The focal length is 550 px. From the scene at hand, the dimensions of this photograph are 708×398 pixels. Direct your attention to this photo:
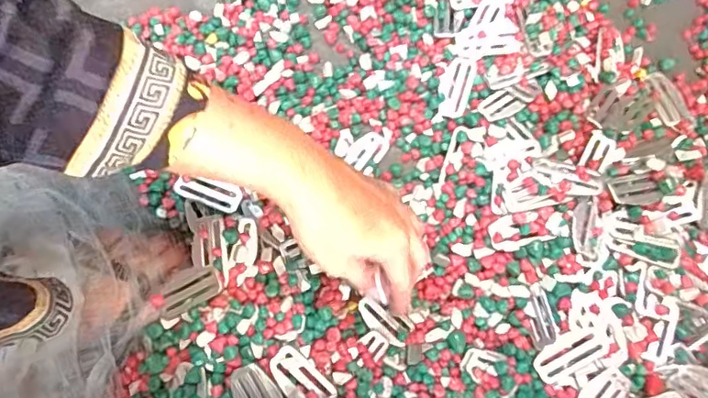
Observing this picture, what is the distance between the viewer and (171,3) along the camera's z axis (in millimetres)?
524

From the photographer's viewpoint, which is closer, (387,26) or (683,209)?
(683,209)

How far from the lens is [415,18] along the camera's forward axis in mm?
536

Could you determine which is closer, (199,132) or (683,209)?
(199,132)

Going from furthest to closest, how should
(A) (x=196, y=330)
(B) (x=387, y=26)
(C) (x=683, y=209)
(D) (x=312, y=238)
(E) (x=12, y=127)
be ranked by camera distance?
(B) (x=387, y=26), (C) (x=683, y=209), (A) (x=196, y=330), (D) (x=312, y=238), (E) (x=12, y=127)

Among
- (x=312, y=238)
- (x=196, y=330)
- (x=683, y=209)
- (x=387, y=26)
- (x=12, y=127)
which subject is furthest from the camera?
(x=387, y=26)

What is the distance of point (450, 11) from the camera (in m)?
0.528

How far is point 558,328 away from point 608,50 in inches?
10.63

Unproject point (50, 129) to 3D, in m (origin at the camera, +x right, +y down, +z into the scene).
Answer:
(-0.154, -0.035, 0.277)

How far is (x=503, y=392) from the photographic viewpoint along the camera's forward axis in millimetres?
448

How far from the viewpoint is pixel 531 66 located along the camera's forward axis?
503 millimetres

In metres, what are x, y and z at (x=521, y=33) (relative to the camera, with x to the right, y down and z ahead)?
(0.157, -0.155, 0.512)

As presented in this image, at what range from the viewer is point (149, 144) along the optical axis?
291mm

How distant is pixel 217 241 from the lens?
0.439 meters

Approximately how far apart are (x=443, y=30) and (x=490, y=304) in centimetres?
26.0

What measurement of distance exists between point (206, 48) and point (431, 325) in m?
0.326

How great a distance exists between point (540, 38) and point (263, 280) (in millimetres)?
333

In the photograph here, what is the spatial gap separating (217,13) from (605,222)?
1.303 ft

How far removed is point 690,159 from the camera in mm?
482

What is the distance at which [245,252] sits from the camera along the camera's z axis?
439 millimetres

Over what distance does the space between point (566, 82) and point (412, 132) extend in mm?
146

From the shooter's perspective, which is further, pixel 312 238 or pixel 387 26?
pixel 387 26

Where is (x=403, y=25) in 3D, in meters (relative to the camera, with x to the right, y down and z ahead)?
(0.049, -0.170, 0.533)
